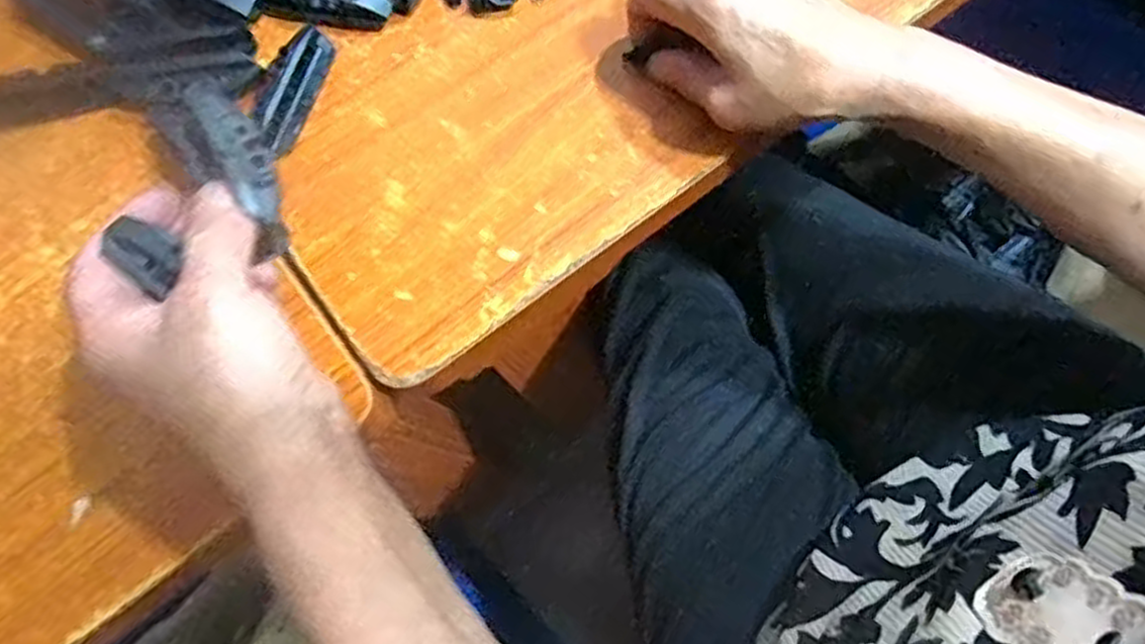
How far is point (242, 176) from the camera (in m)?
0.322
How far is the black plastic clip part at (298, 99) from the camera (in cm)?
39.4
